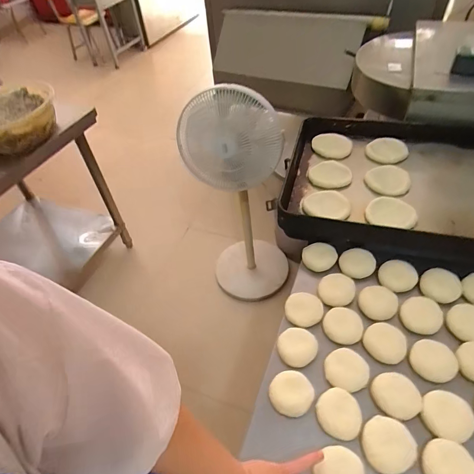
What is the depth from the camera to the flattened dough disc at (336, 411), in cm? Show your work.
Edge pixels: (339, 387), (339, 440)
Real size across the line of sight ≈ 7.9 cm
Apparent size = 440 - 387 = 53 px
Focal length ≈ 340 px
Depth = focal length × real size / apparent size = 340 × 7.9 / 53 = 50.7 cm
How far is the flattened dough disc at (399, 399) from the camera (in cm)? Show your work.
Edge pixels: (371, 396), (421, 396)
Real size across the line of sight ≈ 7.8 cm
Apparent size = 421 - 371 = 50 px
Depth = focal length × real size / apparent size = 340 × 7.8 / 50 = 53.0 cm
